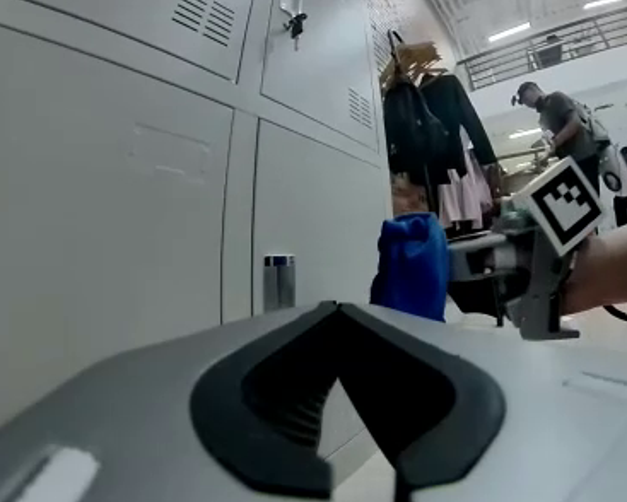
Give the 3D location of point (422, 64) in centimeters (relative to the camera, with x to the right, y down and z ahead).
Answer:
(57.2, -95.6, 103.2)

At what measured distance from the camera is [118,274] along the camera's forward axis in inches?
6.60

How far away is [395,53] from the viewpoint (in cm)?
101.9

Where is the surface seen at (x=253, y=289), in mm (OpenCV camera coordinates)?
(-56, 37, 249)

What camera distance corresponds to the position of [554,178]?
0.159 meters

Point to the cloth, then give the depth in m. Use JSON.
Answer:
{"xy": [409, 268], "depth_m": 0.209}

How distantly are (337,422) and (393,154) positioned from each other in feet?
3.156

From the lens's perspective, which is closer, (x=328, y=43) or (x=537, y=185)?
(x=537, y=185)

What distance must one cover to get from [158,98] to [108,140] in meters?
0.057

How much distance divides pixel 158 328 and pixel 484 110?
4397mm

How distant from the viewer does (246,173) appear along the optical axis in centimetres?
24.3

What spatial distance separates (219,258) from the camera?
225 millimetres

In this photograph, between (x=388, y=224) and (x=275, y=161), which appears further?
(x=275, y=161)

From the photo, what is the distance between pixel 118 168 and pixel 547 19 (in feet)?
18.975

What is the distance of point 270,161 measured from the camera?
0.867 ft

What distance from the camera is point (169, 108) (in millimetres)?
184

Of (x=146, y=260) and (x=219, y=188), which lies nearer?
(x=146, y=260)

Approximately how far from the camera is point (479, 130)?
1.071 m
